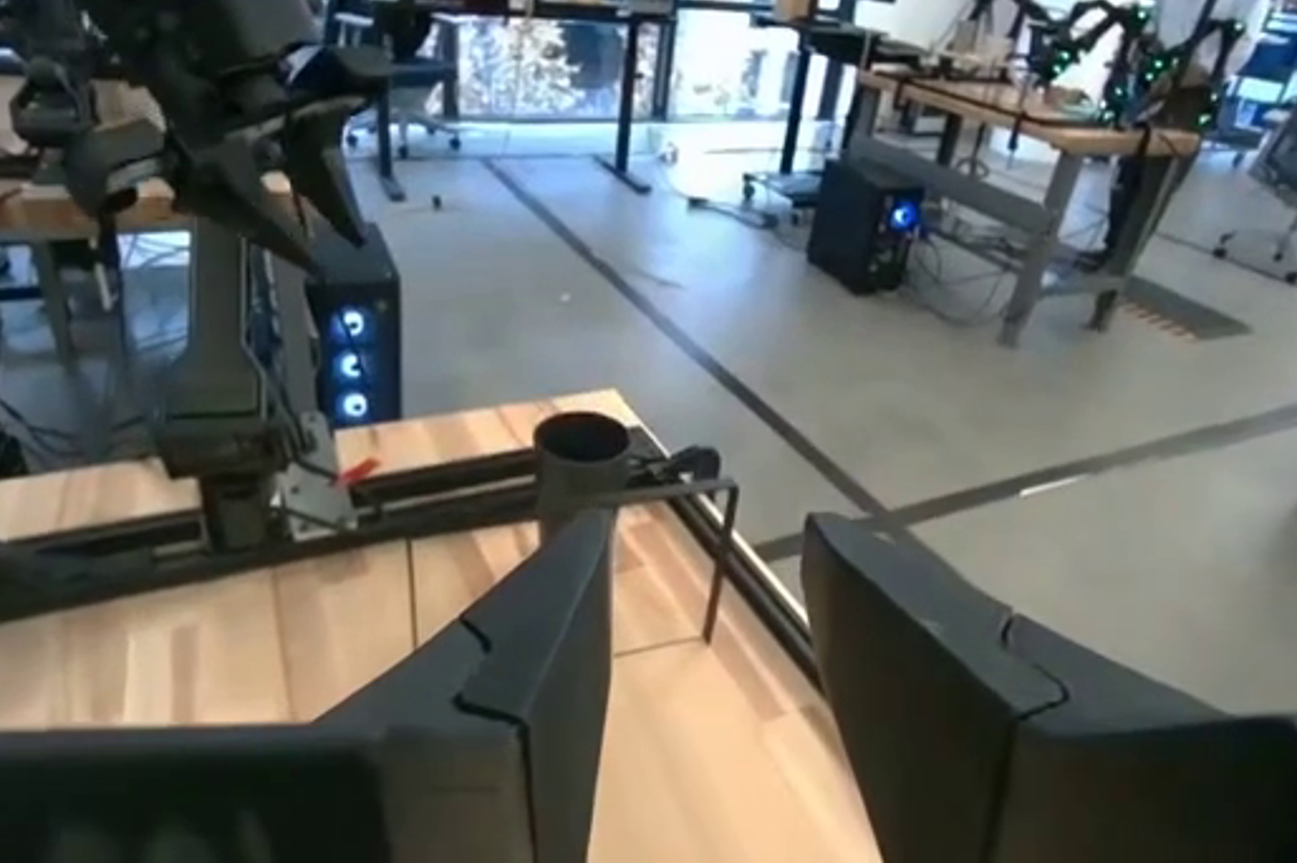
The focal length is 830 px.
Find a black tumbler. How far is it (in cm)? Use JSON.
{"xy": [584, 442], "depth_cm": 71.9}
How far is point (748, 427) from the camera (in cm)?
269.8
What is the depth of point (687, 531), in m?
0.774
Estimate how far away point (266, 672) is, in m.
0.579
